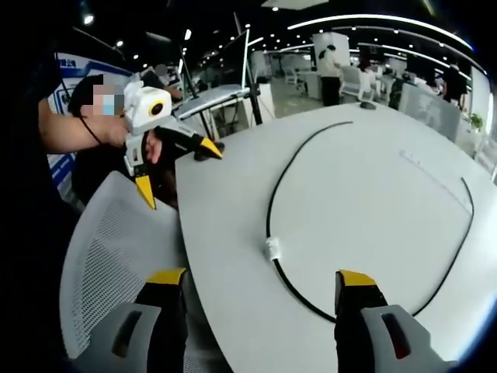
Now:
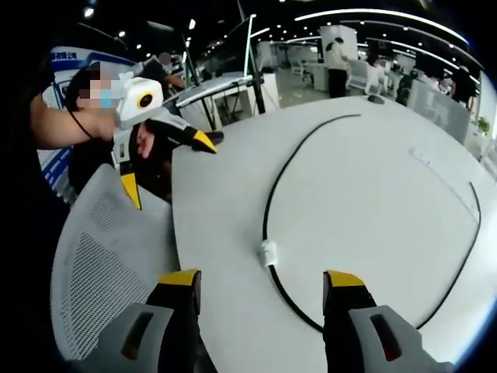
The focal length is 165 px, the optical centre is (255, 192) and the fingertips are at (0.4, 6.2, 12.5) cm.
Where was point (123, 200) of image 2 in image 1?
[133, 205]
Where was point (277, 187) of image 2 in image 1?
[277, 191]
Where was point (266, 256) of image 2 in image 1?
[270, 251]
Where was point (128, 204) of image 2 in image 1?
[138, 209]
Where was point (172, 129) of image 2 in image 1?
[179, 136]
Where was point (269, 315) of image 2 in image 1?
[276, 305]
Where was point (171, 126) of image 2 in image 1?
[179, 133]
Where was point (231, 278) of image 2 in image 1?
[239, 273]
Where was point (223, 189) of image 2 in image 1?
[227, 194]
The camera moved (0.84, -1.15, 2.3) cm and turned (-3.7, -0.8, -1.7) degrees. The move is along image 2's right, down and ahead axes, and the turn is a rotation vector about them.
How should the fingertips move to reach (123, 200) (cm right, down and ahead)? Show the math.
Same point in image 1: (133, 205)
Lens distortion: too large to triangulate
Depth by eye: about 21.3 cm
Right of the camera: about -22.7 cm
Down from the camera: about 1.3 cm
Offset = (right, down, depth) - fingertips = (-22.7, 1.3, 21.3) - (0.4, 6.2, 12.5) = (-23.1, -4.9, 8.8) cm
Between the fingers? no
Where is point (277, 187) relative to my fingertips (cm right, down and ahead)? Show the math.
Same point in image 1: (277, 191)
Lens distortion: small
Without the rotation = (277, 191) rotated by (3.7, 0.8, 1.7) degrees = (280, 181)
Shift in y = 181 - 187 = -6 px, too small to triangulate
Depth by eye: about 28.2 cm
Right of the camera = (x - centre x) * depth / focal length = (277 - 255) * 28.2 / 165 = 3.8 cm
Down from the camera = (y - centre y) * depth / focal length = (187 - 192) * 28.2 / 165 = -0.9 cm
Offset = (right, down, depth) - fingertips = (3.8, -0.9, 28.2) - (0.4, 6.2, 12.5) = (3.4, -7.1, 15.7) cm
Between the fingers? no
